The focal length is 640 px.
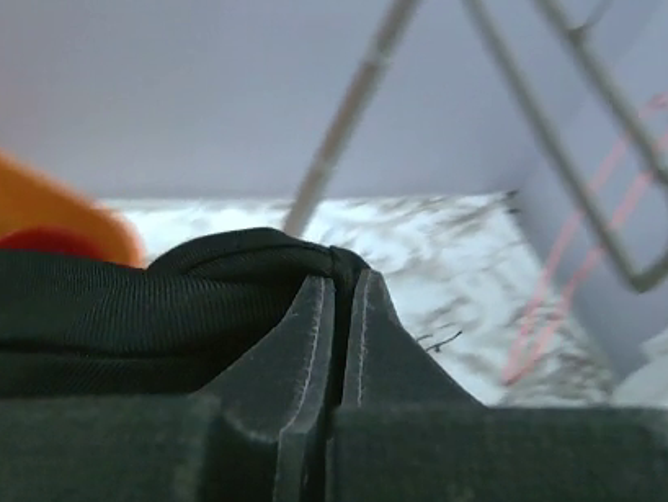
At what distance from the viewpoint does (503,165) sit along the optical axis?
40.63 inches

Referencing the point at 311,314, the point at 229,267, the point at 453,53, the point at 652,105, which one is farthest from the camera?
the point at 652,105

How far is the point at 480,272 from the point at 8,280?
2.731 feet

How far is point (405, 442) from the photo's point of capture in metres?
0.032

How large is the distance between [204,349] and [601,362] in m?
0.876

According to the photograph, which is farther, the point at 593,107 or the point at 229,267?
the point at 593,107

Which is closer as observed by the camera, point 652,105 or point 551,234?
point 652,105

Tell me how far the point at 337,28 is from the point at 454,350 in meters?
0.428

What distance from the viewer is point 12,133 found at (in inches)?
26.98

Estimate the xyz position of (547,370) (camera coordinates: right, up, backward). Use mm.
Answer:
(292, -162, -863)

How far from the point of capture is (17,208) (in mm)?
607

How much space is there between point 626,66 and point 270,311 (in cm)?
91.1

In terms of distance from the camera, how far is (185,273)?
160 millimetres

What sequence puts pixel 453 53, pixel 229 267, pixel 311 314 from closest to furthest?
1. pixel 311 314
2. pixel 229 267
3. pixel 453 53

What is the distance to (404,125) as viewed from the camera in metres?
0.869

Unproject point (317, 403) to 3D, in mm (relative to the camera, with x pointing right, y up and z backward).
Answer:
(-2, -18, -77)

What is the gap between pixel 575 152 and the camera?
99.0cm

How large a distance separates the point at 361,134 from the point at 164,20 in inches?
12.33

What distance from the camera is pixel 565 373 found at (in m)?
0.871

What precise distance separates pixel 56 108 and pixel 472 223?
0.615m

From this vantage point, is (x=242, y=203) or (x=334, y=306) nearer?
(x=334, y=306)

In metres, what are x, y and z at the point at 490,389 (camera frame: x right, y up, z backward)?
(0.199, -0.175, -0.812)

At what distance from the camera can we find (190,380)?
0.150 meters
